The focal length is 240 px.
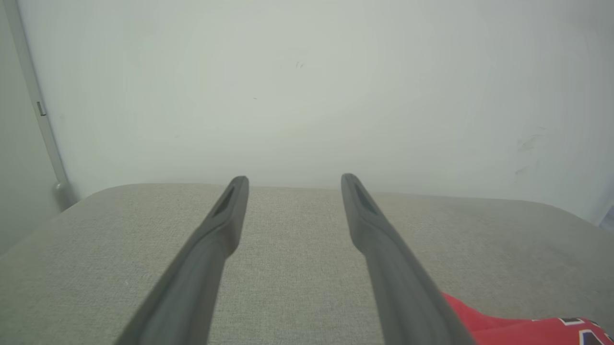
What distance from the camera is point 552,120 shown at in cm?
68.7

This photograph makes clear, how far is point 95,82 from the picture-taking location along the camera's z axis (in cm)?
57.2

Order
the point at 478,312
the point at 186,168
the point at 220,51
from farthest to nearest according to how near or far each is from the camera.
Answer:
the point at 186,168
the point at 220,51
the point at 478,312

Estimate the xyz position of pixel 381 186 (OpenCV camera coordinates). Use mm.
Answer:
(229, 72, 725)

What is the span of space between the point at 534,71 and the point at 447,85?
0.259 meters

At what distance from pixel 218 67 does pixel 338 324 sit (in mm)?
584

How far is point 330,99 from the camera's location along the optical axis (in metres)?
0.621

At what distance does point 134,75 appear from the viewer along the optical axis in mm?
572

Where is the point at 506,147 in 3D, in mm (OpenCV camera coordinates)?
(613, -48, 708)

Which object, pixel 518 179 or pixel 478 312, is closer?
pixel 478 312

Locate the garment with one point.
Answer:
(523, 326)

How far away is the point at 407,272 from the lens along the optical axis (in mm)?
61

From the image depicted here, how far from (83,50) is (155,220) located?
507 millimetres

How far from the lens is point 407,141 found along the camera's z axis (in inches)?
26.63

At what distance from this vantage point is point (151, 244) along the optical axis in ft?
1.013

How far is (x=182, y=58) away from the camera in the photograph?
565 millimetres

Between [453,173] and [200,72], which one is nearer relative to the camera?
[200,72]

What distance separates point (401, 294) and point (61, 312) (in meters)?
0.331
